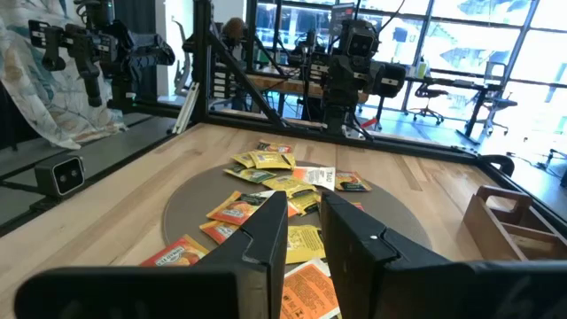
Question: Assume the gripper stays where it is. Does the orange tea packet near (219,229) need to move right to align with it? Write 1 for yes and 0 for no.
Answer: 1

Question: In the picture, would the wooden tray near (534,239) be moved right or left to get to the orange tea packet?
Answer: left

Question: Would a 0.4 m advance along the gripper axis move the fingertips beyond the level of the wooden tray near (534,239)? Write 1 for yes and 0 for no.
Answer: 1

